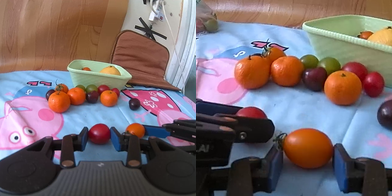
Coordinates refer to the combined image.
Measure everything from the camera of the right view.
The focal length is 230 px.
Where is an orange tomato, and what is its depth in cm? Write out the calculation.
Location: (308, 148)
Edge pixels: (307, 128), (307, 169)
Span in pixels = 169 - 128 = 41 px
Physical span ≈ 2.6 cm
Depth = focal length × physical span / span in pixels = 230 × 2.6 / 41 = 14.6 cm
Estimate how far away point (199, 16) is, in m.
0.467
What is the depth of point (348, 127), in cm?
20.3
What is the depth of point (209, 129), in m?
0.101
